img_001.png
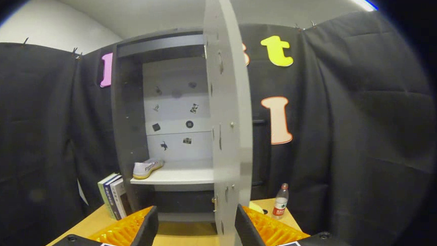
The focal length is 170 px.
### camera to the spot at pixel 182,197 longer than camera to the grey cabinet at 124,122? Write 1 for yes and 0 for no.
1

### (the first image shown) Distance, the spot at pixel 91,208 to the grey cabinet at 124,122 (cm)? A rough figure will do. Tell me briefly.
About 98 cm apart.

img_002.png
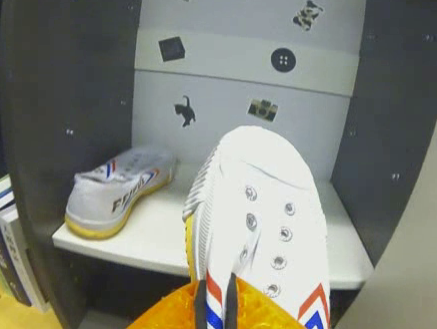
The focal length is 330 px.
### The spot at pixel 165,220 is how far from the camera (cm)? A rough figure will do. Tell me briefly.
I'd estimate 37 cm.

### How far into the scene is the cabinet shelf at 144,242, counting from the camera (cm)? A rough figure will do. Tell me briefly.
The camera is 32 cm from the cabinet shelf at 144,242.

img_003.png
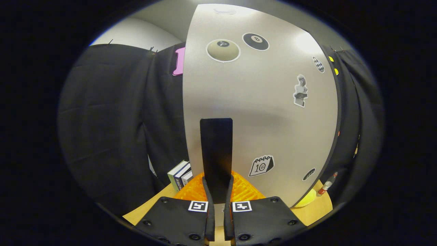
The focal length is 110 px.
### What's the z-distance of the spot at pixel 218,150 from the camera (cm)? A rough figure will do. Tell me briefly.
It's 12 cm away.

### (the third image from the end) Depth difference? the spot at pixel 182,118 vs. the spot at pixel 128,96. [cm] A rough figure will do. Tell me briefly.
22 cm behind.

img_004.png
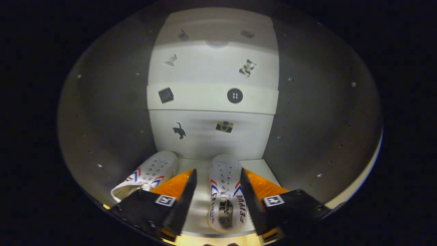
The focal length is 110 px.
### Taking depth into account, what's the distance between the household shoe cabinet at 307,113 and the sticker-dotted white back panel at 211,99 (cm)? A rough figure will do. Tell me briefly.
I'd say 21 cm.

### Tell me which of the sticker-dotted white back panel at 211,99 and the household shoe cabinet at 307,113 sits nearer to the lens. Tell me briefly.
The closer one is the household shoe cabinet.

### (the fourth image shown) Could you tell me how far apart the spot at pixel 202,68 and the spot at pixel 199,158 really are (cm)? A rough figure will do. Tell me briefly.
Approximately 29 cm.

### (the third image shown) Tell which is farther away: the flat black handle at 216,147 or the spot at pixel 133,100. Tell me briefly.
The farther one is the spot at pixel 133,100.

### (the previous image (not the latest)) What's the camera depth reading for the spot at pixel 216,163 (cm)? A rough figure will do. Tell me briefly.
Approximately 12 cm.

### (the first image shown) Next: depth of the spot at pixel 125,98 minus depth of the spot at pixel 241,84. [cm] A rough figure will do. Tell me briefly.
Around 41 cm deeper.

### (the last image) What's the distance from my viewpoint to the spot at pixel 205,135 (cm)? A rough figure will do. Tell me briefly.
It's roughly 30 cm from the lens.

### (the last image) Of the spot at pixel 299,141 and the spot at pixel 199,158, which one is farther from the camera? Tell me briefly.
The spot at pixel 199,158 is further.

